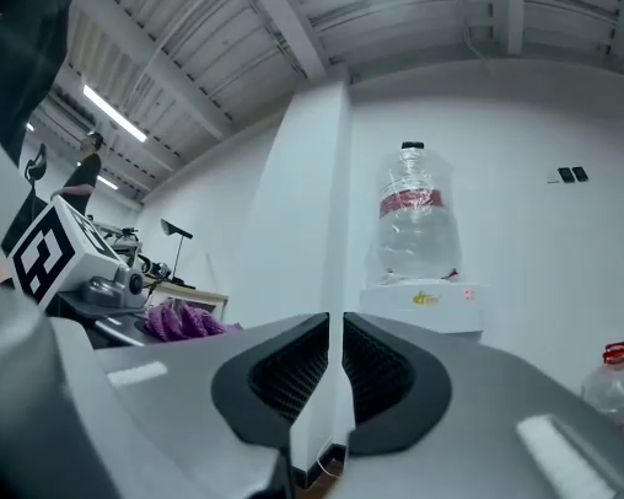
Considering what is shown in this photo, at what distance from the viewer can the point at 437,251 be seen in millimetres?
367

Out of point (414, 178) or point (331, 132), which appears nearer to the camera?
point (414, 178)

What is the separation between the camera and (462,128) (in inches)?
28.51

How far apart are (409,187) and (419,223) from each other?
11.3 centimetres

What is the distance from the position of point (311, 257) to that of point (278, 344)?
66.8 cm

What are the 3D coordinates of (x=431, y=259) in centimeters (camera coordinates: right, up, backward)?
(27.4, -3.0, -37.5)

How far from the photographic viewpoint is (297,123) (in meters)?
1.156

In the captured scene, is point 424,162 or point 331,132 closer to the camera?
point 424,162

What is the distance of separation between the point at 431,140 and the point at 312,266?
3.162ft

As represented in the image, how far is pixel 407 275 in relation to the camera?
42.2 cm

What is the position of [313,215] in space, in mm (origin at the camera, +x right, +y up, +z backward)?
(7, 148, -805)

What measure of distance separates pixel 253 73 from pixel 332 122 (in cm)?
157.6

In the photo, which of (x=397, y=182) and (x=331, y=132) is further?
(x=331, y=132)

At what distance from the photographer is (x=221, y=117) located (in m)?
2.150

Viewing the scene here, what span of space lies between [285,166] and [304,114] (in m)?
0.528

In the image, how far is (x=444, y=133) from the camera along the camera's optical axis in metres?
0.779

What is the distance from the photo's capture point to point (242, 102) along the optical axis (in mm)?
1959

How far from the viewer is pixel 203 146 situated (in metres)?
2.734

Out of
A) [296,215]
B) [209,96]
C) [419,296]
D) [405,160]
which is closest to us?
[419,296]

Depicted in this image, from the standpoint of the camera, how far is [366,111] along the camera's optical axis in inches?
44.14

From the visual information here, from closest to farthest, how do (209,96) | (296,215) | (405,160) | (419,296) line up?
(419,296) → (405,160) → (296,215) → (209,96)

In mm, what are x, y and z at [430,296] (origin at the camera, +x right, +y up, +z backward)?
(230, -100, -319)

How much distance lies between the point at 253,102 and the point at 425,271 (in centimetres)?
270.4
